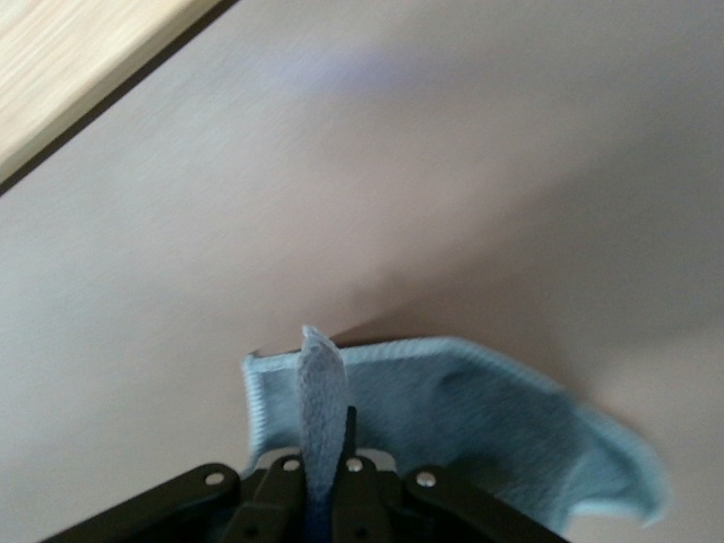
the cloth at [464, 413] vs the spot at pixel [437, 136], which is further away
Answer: The cloth at [464, 413]
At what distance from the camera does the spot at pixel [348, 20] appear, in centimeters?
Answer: ~14.3 centimeters
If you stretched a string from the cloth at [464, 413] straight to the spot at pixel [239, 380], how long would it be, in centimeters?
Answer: ~10.2 centimeters
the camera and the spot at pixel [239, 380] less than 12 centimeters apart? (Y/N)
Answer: N
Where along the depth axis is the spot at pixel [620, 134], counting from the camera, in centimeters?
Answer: ~15.0 centimeters
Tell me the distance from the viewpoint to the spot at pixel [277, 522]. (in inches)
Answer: ~3.5 inches
